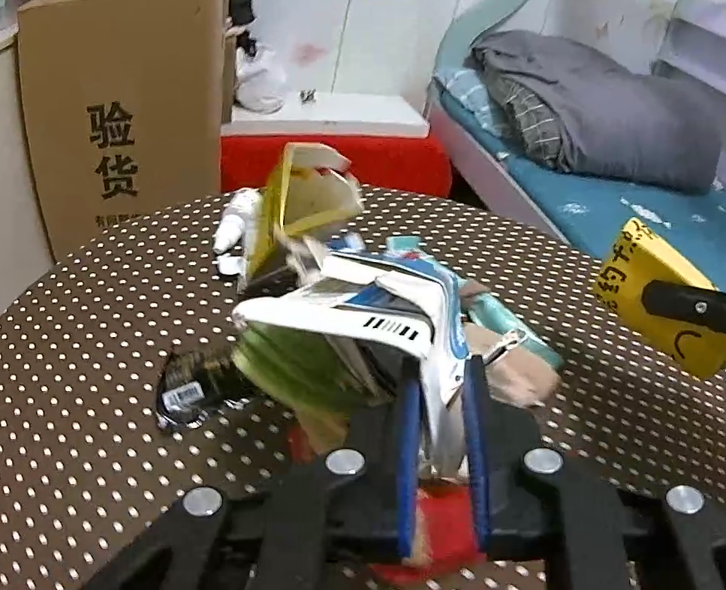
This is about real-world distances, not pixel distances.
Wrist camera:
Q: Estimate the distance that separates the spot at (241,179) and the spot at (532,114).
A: around 89.7 centimetres
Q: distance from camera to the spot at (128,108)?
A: around 81.4 centimetres
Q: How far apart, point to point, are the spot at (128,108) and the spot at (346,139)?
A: around 73.4 centimetres
